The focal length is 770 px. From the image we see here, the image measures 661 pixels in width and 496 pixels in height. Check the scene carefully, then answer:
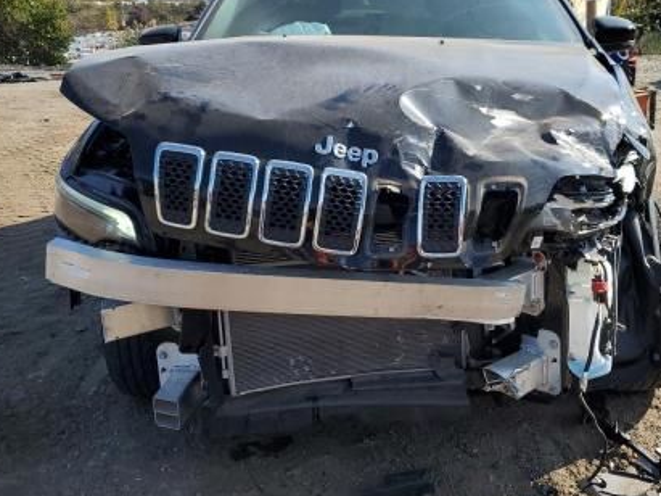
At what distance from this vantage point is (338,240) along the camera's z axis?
2.08 m

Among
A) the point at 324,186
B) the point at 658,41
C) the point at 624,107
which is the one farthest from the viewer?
the point at 658,41

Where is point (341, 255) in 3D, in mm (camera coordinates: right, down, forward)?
(31, 18, 2082)

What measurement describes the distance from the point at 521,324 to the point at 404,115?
776 mm

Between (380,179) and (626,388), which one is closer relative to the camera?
(380,179)

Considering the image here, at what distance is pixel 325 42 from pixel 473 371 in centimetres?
124

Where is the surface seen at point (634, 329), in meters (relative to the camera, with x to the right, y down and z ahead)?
(1.12, 0.30, 2.83)

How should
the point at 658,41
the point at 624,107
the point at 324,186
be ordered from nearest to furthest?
the point at 324,186
the point at 624,107
the point at 658,41

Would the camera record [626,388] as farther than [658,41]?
No

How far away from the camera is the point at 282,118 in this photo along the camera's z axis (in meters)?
2.18

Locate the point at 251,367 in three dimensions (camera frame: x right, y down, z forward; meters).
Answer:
(-0.25, 0.38, 2.52)

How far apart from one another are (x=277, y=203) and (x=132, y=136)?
0.49 meters

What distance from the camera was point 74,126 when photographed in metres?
9.63

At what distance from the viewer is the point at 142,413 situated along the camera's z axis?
3.09m

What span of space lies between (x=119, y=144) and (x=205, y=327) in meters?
0.65

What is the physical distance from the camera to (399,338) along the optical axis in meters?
2.47

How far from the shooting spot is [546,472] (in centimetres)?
262

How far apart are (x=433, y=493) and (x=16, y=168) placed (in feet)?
20.6

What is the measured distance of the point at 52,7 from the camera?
26201 millimetres

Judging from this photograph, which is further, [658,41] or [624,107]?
[658,41]

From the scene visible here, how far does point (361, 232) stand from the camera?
207cm

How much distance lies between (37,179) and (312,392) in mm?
5403

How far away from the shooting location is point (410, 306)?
209 centimetres
